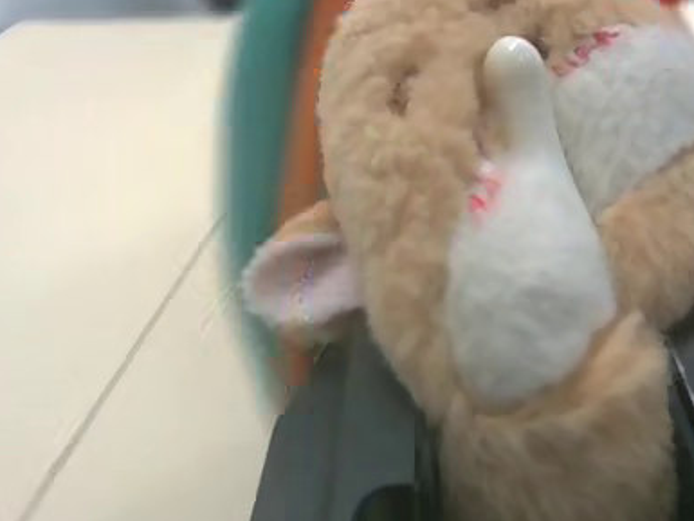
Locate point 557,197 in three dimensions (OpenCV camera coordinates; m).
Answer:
(0.019, -0.006, 0.064)

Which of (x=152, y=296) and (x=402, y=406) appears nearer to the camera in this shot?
(x=402, y=406)

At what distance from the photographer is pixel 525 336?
6.0cm

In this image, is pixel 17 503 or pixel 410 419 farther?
pixel 17 503

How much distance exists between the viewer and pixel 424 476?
59 millimetres

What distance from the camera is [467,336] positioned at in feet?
0.200

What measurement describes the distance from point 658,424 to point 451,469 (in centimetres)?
1.8

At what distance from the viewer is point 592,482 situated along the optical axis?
0.060m

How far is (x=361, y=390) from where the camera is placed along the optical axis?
0.207 ft

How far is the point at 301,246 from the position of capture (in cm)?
7.6

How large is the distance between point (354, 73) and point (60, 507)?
0.316m

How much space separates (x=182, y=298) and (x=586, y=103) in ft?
1.209

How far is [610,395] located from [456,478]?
1.5 centimetres

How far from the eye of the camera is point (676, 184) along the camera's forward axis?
6.7 cm

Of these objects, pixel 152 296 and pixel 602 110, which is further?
pixel 152 296

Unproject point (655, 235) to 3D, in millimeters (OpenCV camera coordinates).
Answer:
(29, -2, 64)

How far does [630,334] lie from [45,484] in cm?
34.0

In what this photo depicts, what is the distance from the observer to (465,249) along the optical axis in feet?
0.207

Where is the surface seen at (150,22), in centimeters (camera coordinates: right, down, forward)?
(-19.9, -24.3, 73.3)

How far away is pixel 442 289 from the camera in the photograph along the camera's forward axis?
6.3 cm
